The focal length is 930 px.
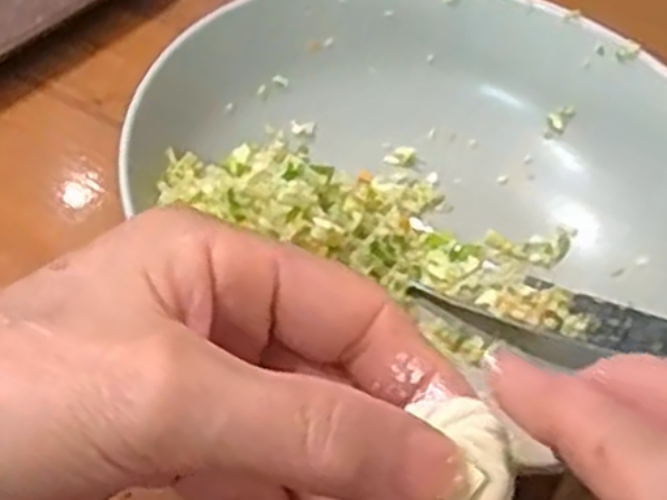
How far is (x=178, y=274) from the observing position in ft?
0.640

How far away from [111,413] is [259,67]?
8.60 inches

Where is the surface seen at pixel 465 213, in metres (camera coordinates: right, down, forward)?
(0.044, -0.013, 0.368)

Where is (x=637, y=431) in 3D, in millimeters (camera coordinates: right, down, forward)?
(50, 32, 181)

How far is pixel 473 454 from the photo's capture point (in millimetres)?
198

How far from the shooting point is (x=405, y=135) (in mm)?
384

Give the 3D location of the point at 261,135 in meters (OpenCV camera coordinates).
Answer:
(-0.030, -0.044, 0.365)

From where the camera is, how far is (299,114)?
0.373 m

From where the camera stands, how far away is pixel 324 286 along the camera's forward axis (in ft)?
0.699

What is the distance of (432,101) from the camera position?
0.387 meters

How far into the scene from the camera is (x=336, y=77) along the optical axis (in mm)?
379

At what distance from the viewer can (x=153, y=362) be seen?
0.171 metres

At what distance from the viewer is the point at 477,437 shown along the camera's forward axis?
7.88 inches
